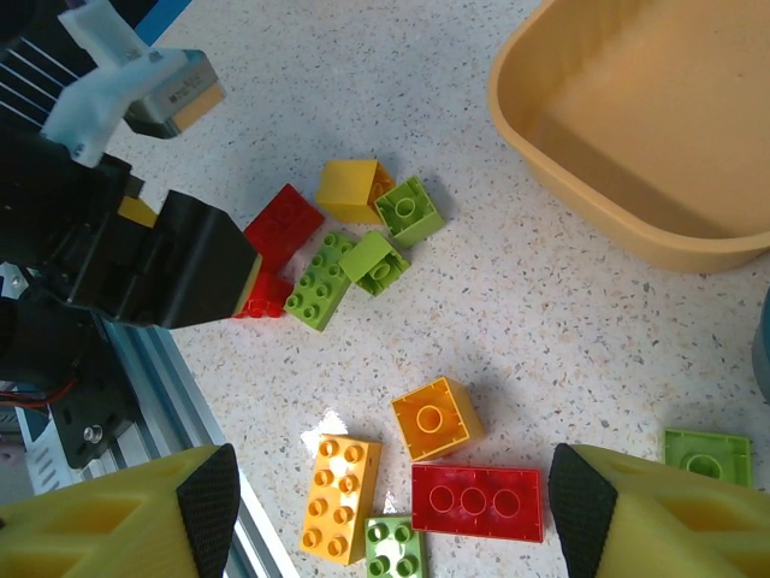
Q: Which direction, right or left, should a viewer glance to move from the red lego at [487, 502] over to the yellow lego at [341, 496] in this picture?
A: Left
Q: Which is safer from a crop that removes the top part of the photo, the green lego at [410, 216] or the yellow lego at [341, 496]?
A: The yellow lego
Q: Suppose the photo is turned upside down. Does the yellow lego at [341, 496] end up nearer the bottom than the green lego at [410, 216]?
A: No
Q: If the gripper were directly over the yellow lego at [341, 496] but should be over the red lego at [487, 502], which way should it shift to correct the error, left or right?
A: Right
